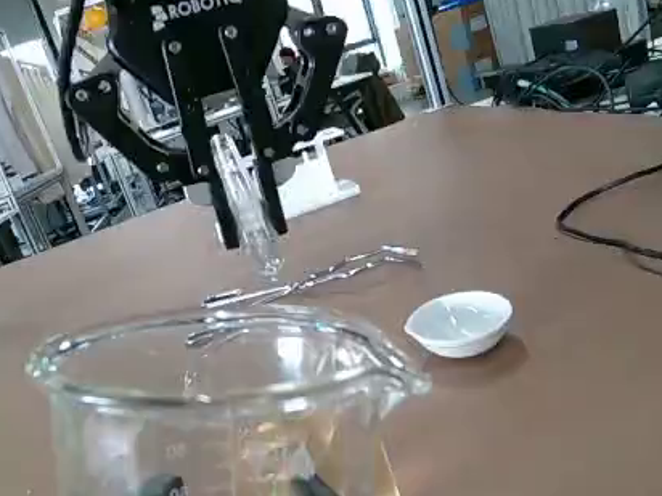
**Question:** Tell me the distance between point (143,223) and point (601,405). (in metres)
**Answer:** The distance separating point (143,223) and point (601,405) is roughly 1.087 metres.

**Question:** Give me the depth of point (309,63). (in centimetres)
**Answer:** The estimated depth of point (309,63) from the camera is 28.9 centimetres.

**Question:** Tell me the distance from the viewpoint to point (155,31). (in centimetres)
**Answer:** From the viewpoint of this photo, point (155,31) is 27.2 centimetres away.

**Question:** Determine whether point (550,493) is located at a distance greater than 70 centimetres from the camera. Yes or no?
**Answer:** no

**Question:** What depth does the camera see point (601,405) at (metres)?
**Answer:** Along the camera's viewing axis, point (601,405) is 0.331 metres out.

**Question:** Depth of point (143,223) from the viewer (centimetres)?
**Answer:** From where the picture was taken, point (143,223) is about 127.1 centimetres away.

